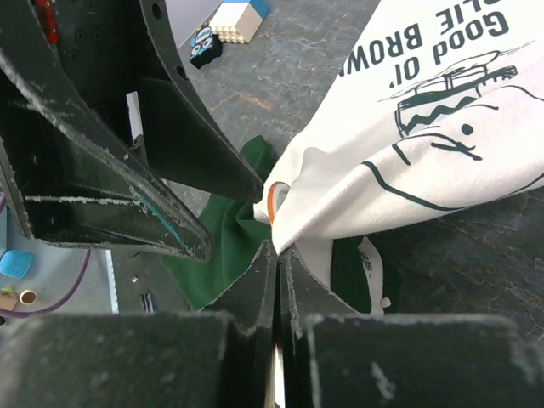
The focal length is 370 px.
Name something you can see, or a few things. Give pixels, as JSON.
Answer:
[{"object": "brooch", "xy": [272, 201]}]

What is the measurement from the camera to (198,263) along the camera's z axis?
0.39 m

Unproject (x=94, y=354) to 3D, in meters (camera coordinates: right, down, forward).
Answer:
(-0.015, 0.013, 0.032)

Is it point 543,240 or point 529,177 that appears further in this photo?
point 543,240

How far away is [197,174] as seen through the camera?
0.705 feet

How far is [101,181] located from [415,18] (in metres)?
0.31

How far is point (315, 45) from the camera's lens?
0.42 metres

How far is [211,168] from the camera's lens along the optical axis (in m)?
0.21

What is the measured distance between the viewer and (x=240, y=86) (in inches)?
18.72

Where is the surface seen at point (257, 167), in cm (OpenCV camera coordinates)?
(-1.4, -3.8, 38.3)

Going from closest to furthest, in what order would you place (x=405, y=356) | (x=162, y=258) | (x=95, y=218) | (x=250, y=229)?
(x=405, y=356), (x=95, y=218), (x=250, y=229), (x=162, y=258)

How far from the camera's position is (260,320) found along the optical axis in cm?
7.2

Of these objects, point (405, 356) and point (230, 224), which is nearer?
point (405, 356)

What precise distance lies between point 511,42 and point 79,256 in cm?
57.4

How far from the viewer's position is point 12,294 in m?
0.61

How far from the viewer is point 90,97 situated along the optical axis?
18.2 centimetres

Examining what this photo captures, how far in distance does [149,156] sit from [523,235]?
240 millimetres

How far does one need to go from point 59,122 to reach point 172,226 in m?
0.06
